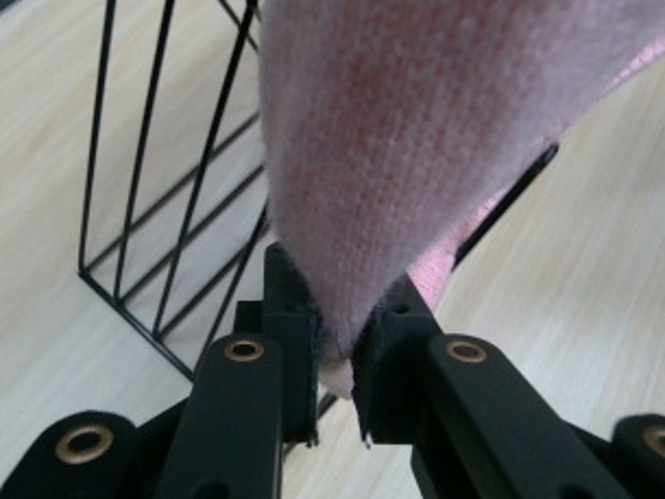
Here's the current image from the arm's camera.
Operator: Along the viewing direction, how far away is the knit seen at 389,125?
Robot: 6.5 centimetres
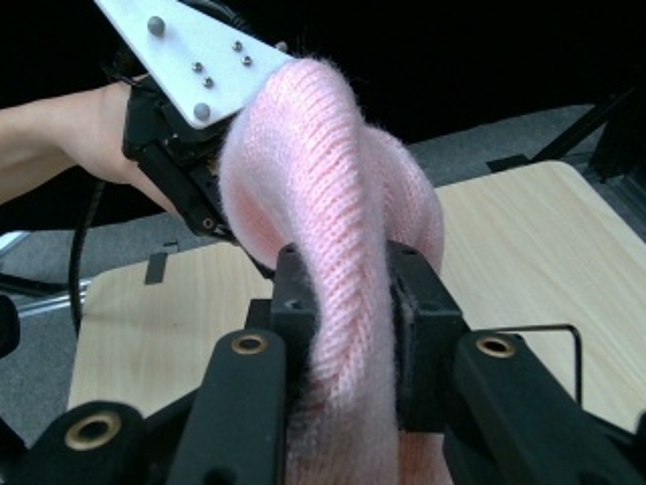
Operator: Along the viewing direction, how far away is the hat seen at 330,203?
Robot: 8.2 centimetres
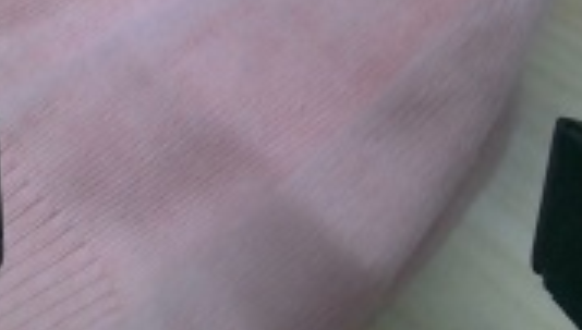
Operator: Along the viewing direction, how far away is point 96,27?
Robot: 18.6 centimetres
